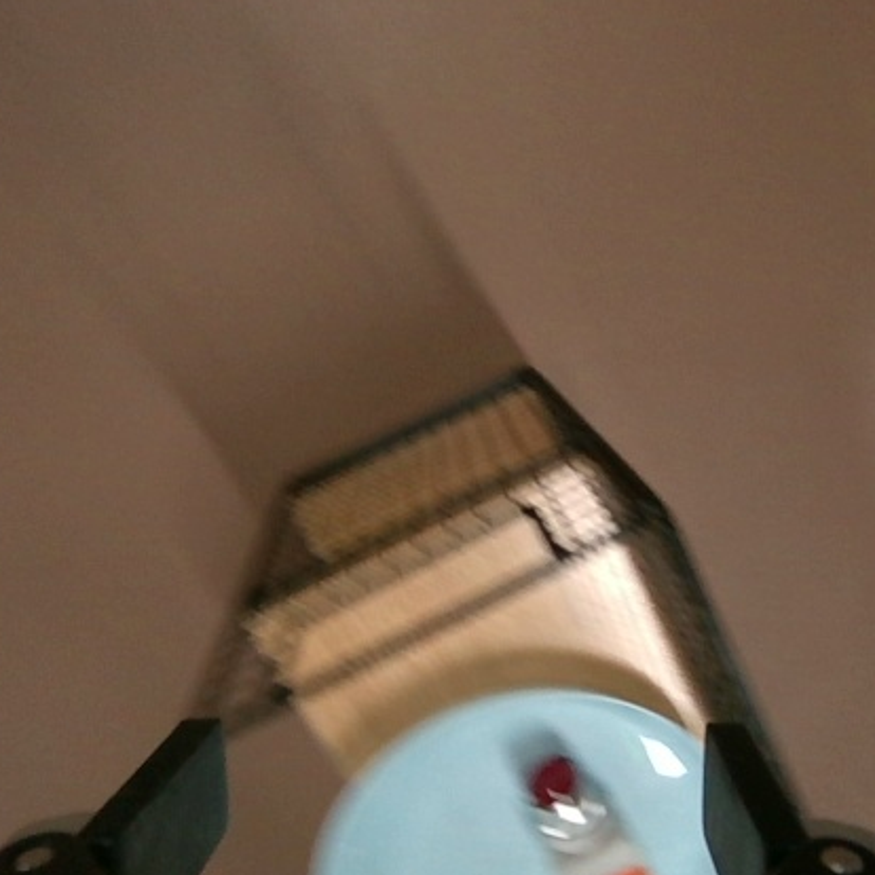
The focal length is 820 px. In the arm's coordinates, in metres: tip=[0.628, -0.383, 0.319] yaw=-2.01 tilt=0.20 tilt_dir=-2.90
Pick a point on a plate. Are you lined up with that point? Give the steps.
Plate: at (432, 861)
Spot straight below the gripper: (435, 519)
Offset right in the picture: about -0.008 m
Offset up in the picture: about -0.159 m
Picture right, in the arm's axes = (cos(yaw), sin(yaw)) = (cos(-2.01), sin(-2.01)) = (-0.425, -0.905)
Picture up, in the arm's axes = (-sin(yaw), cos(yaw)) = (0.905, -0.425)
Move = offset right * picture right + offset up * picture up = -0.008 * (-0.425, -0.905) + (-0.159) * (0.905, -0.425) = (-0.140, 0.075) m
Target = tip + move = (0.628, -0.383) + (-0.140, 0.075) = (0.488, -0.308) m
Length of the move = sqrt((-0.140)^2 + 0.075^2) = 0.159 m
Lined up (within 0.02 m)? 0.159 >= 0.02, so no
